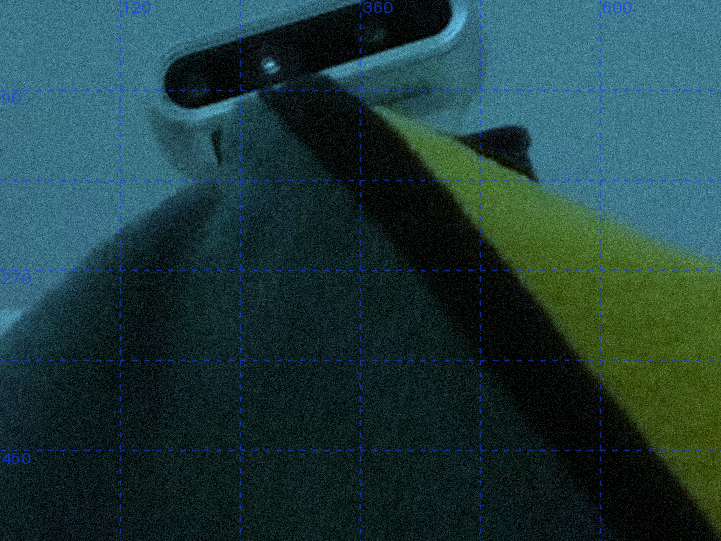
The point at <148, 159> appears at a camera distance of 29.7 in.
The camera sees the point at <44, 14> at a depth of 29.6 in.
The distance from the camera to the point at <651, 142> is 30.8 in.
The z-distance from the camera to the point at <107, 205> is 29.5 in.
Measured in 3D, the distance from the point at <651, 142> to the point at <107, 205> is 10.1 in.
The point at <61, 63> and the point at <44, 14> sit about 0.9 in from each other.
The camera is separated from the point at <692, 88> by 30.9 in.
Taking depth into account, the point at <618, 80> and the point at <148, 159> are 8.9 in apart.
